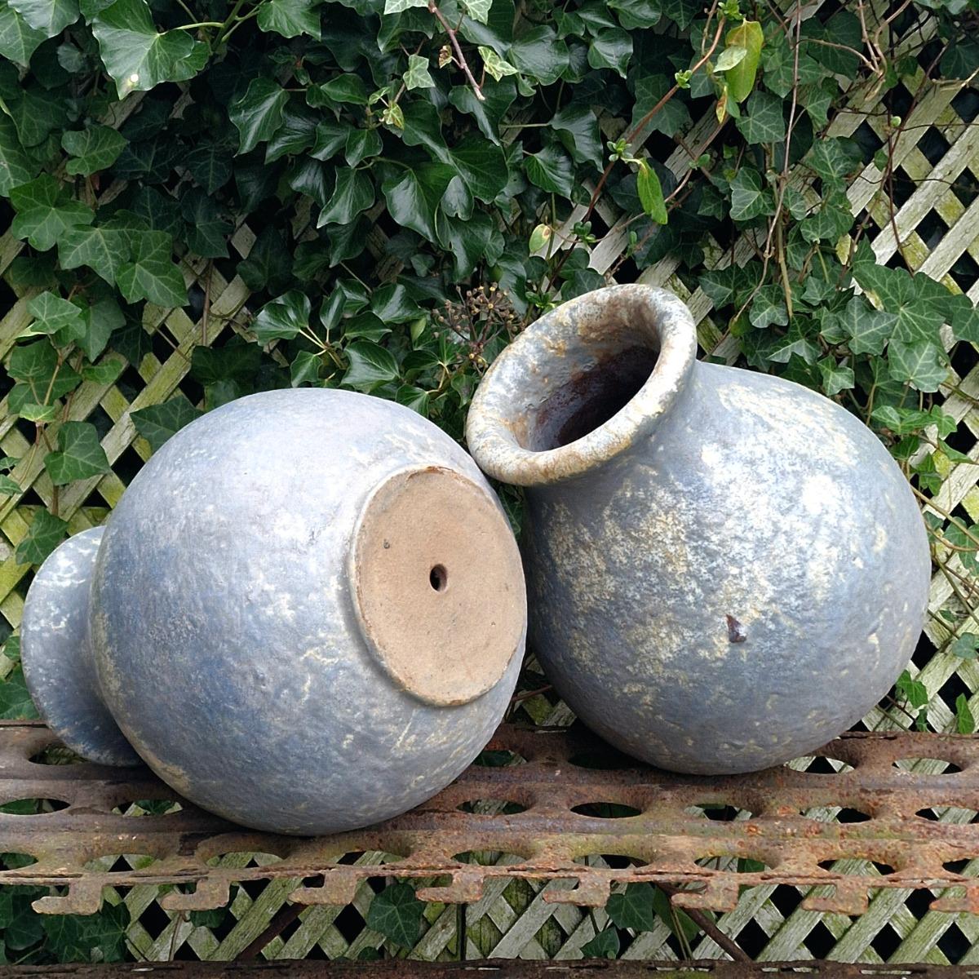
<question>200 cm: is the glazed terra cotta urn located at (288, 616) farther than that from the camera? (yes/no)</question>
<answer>no</answer>
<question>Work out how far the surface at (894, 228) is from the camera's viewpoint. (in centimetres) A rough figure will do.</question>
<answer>115 cm</answer>
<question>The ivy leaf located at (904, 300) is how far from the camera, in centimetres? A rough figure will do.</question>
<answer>113 cm</answer>
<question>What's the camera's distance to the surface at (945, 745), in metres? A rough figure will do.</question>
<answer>1.02 m</answer>
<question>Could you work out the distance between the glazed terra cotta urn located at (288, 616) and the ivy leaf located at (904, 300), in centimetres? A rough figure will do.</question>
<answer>55 cm</answer>
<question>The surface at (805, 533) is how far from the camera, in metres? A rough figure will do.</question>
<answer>0.89 m</answer>
